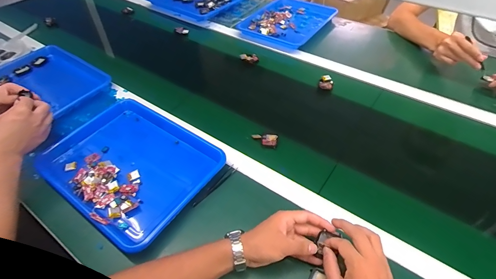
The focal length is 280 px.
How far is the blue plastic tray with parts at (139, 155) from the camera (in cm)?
59.5
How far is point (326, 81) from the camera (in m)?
0.765
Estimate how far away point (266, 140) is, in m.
0.641
